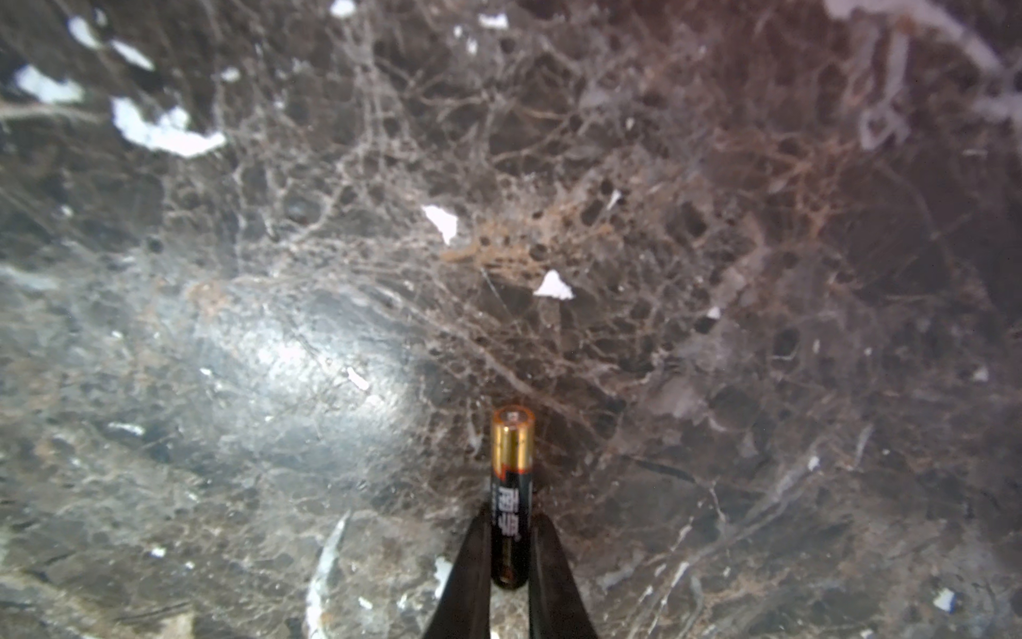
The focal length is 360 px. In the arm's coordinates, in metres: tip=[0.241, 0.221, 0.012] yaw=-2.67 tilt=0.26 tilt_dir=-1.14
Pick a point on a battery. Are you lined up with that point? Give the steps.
Battery: pixel (512, 465)
Where the gripper would land: (503, 536)
Offset right in the image ≈ 0.002 m
Offset up in the image ≈ 0.022 m
Image right, in the arm's axes = (cos(yaw), sin(yaw)) = (cos(-2.67), sin(-2.67)) = (-0.891, -0.454)
Image up, in the arm's axes = (-sin(yaw), cos(yaw)) = (0.454, -0.891)
Move = offset right × image right + offset up × image up = 0.002 × (-0.891, -0.454) + 0.022 × (0.454, -0.891) = (0.008, -0.021) m
Target = tip + move = (0.241, 0.221) + (0.008, -0.021) = (0.249, 0.200) m
Distance to move = √(0.008² + (-0.021)²) = 0.022 m
Lined up (within 0.02 m)? 0.022 ≥ 0.02, so no
